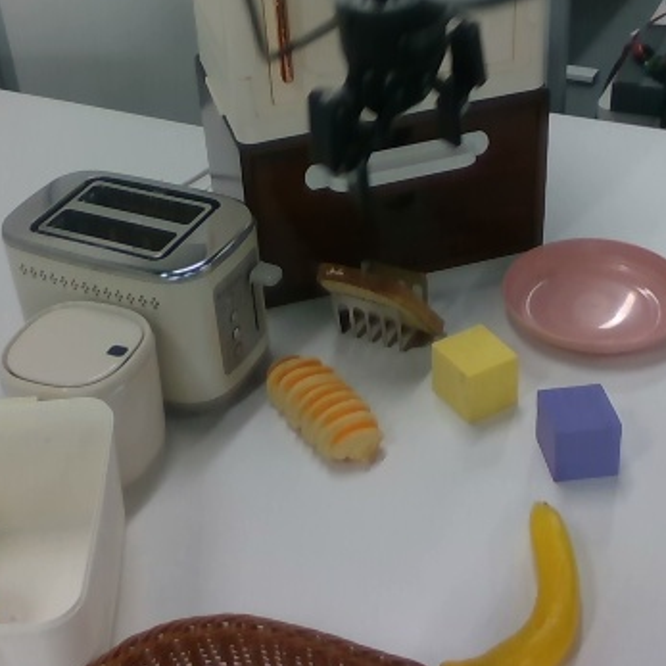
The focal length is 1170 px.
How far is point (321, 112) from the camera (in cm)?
80.2
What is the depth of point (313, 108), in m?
0.807
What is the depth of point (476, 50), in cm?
85.3
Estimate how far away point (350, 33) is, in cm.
77.9
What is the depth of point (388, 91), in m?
0.813
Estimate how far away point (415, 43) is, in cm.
77.1
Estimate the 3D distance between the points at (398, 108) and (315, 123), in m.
0.060
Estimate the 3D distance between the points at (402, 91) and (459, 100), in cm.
7.5
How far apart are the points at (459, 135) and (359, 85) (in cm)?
12.5
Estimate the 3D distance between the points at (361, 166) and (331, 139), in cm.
4.1
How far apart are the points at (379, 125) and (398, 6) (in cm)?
9.2
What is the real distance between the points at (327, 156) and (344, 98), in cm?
4.6
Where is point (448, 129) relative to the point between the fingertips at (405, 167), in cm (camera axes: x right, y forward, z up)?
3.3, 0.9, 3.0
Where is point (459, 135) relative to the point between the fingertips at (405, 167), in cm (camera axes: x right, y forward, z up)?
4.1, 0.4, 2.5
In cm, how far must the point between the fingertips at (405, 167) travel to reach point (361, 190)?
5.1
